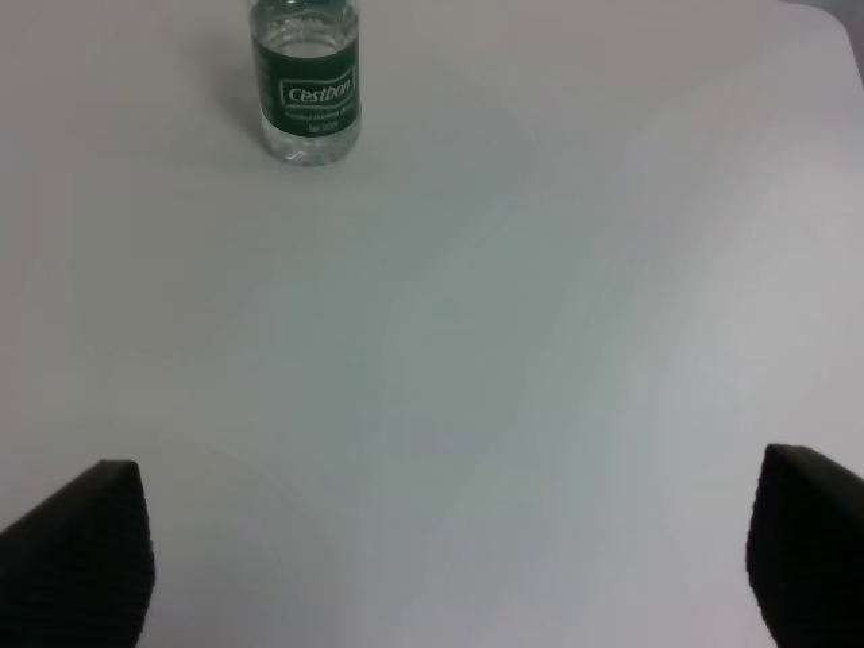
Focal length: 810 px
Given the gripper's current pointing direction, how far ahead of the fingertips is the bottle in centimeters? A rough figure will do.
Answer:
33 cm.
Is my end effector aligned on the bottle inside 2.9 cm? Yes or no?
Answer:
No.
